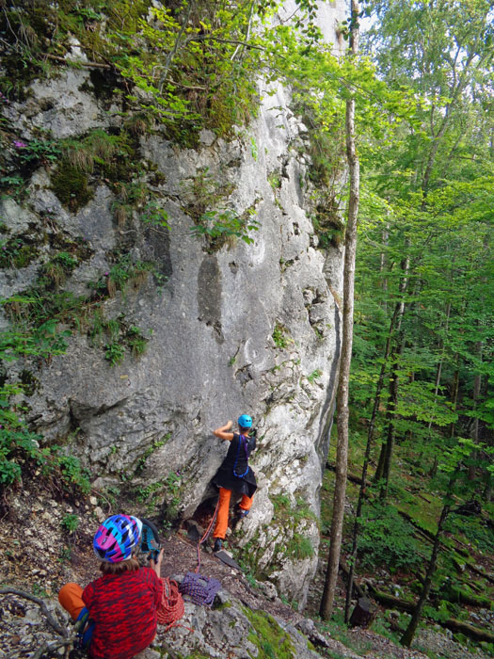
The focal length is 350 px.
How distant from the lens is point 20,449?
165 inches

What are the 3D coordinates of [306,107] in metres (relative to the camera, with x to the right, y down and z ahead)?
(1.77, -6.60, 10.45)

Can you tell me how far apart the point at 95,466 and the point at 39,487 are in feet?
2.73

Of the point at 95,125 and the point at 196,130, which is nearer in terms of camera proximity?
the point at 95,125

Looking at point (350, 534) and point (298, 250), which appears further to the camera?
point (350, 534)

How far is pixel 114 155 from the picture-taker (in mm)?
5461

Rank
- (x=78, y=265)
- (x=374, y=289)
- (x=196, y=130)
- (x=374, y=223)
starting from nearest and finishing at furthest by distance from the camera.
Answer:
(x=78, y=265) < (x=196, y=130) < (x=374, y=223) < (x=374, y=289)

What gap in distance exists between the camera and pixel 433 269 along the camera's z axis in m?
11.1

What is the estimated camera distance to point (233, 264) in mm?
6730

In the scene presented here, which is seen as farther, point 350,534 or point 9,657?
point 350,534

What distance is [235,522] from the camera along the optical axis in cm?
653

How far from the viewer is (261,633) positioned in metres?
4.38

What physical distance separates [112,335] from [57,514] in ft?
7.69

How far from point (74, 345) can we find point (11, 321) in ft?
2.60

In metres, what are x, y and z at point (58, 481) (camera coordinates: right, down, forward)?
(-2.38, 1.92, 4.44)

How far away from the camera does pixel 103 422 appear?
506 centimetres

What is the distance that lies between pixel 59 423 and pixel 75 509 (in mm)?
1110

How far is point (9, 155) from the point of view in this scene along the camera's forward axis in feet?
15.1

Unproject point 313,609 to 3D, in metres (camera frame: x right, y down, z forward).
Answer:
(1.61, 6.75, 8.45)

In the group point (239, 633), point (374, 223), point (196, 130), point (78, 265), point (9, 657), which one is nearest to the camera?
point (9, 657)

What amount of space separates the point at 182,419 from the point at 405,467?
16515 millimetres

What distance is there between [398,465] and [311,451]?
11764 mm

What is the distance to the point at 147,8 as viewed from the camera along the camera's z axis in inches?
233
